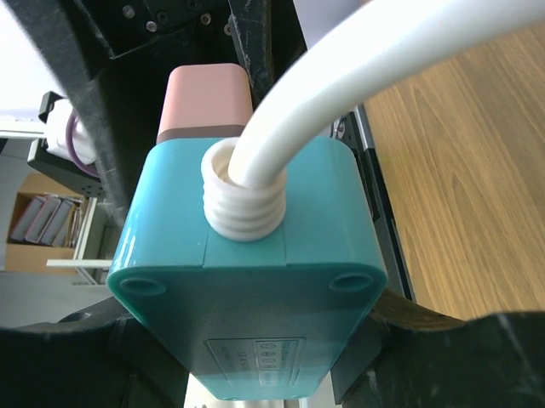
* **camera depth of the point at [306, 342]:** 0.09 m
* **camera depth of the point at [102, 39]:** 0.14 m
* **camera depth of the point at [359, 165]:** 0.49 m
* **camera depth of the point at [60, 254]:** 2.10 m
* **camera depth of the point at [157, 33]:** 0.15 m
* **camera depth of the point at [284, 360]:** 0.10 m
